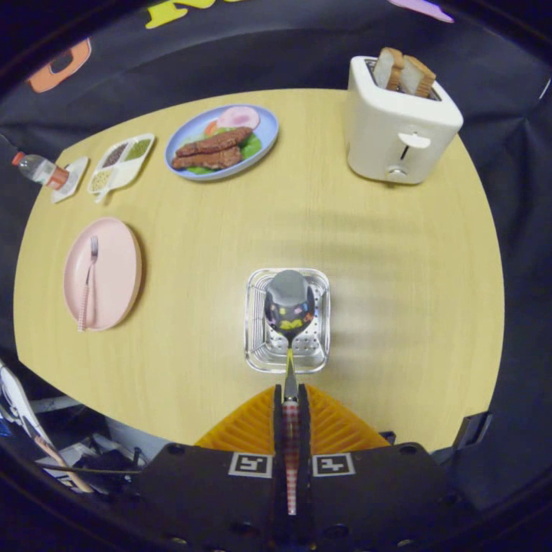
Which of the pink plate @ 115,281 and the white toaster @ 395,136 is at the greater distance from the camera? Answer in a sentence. Given the pink plate @ 115,281 and the white toaster @ 395,136, the farther one from the lens is the pink plate.
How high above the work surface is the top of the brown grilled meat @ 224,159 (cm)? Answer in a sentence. The top of the brown grilled meat @ 224,159 is 3.6 centimeters above the work surface.
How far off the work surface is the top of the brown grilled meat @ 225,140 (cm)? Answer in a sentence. The top of the brown grilled meat @ 225,140 is 4.3 centimeters above the work surface.
